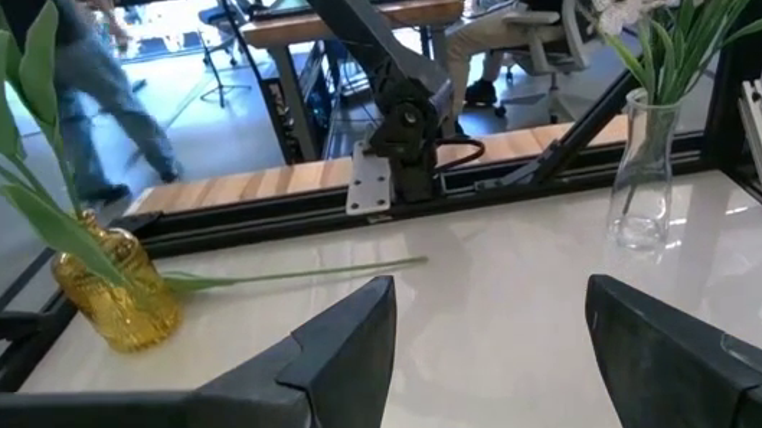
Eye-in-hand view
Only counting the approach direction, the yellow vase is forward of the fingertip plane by 0.243 m.
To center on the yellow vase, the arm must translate left.
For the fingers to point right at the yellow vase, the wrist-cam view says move down.
